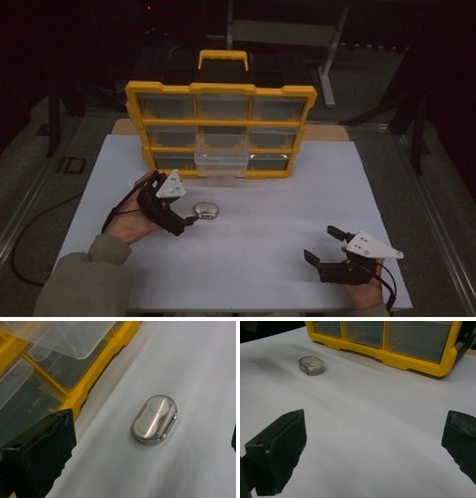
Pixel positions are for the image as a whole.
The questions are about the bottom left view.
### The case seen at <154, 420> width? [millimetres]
The case seen at <154, 420> measures 41 mm across.

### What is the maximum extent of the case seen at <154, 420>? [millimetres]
The actual length of the case seen at <154, 420> is close to 63 mm.

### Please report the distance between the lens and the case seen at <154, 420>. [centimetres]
The range from the camera to the case seen at <154, 420> is 18.4 cm.

